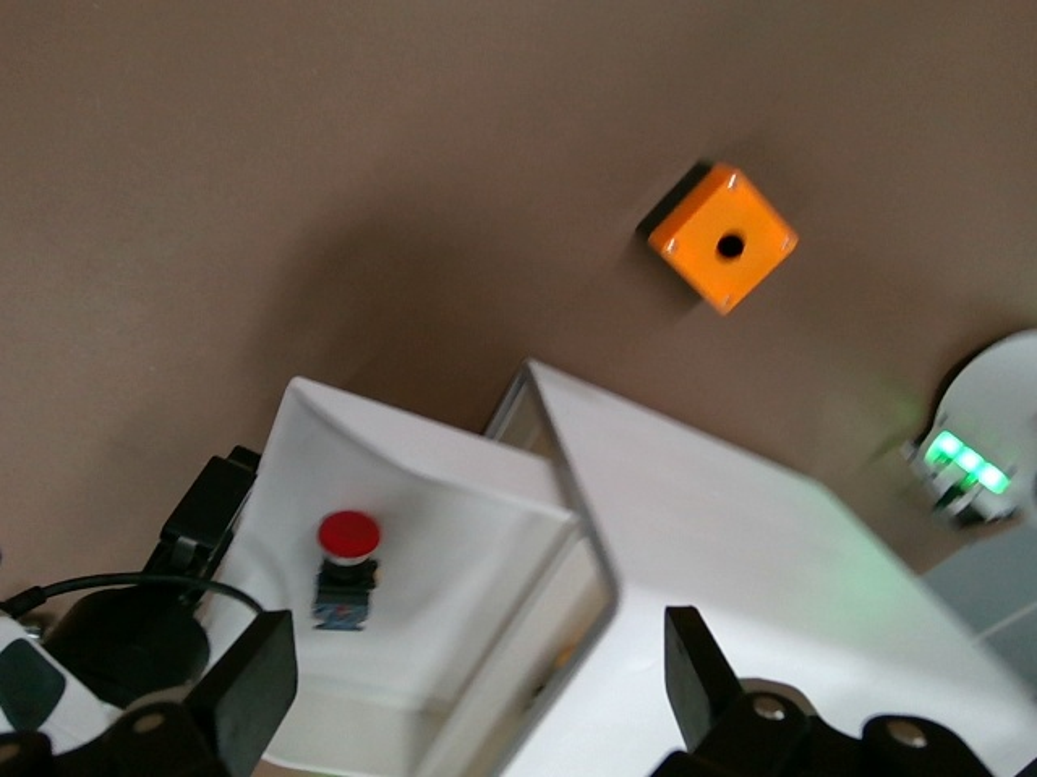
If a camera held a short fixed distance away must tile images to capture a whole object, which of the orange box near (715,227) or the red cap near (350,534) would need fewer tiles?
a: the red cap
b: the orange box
a: the red cap
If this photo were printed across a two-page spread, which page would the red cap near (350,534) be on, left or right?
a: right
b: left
b: left
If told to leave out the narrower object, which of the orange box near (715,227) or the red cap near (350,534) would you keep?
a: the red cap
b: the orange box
b: the orange box
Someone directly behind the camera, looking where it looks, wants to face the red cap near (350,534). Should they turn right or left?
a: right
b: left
b: left
